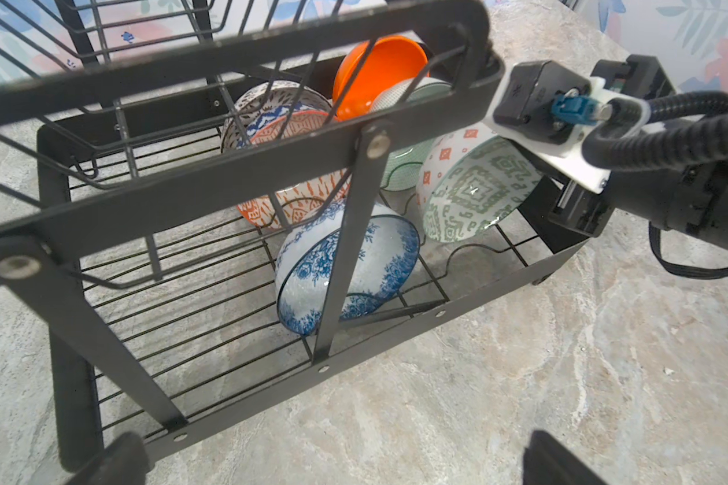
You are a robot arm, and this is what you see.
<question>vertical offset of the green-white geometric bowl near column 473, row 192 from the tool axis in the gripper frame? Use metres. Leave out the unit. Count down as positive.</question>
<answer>0.050</answer>
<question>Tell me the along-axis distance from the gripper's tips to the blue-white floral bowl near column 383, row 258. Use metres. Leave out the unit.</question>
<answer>0.222</answer>
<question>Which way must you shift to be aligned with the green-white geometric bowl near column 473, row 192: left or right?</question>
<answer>right</answer>
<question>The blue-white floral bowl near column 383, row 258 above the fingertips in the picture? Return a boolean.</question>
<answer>true</answer>
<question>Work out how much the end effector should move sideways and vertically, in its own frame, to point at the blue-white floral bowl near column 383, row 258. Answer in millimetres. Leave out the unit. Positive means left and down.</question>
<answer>[-45, 81]</answer>
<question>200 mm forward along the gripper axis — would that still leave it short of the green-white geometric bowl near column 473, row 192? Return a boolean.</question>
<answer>true</answer>
